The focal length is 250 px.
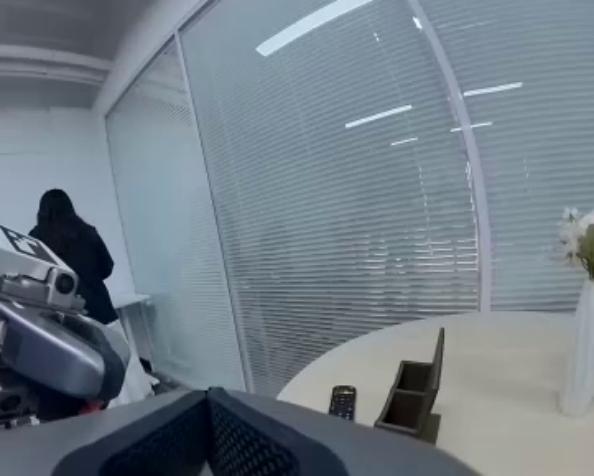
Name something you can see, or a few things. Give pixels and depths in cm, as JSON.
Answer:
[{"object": "remote control", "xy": [341, 406], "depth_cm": 41.0}]

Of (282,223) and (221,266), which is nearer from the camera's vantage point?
(282,223)

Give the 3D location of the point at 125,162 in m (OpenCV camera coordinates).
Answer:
(-1.260, -0.632, 1.582)

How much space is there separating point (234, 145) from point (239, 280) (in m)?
0.67

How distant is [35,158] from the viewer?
47.20 inches

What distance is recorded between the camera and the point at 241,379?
4.198 feet

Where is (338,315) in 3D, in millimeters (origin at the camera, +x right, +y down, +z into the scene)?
(176, 308, 1023)

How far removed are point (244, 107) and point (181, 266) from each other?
965 mm

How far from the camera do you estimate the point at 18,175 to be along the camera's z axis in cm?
108.1

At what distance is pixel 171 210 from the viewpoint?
1392 mm

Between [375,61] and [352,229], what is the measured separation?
2.005 feet

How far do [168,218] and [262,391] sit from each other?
118.9cm

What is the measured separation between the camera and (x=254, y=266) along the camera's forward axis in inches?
46.48

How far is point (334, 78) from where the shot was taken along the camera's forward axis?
3.017 feet

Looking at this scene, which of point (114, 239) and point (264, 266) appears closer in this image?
point (264, 266)

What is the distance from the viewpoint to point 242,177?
1154mm

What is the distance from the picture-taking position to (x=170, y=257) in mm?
1448

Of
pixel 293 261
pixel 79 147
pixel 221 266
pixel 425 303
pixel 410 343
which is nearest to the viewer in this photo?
pixel 410 343
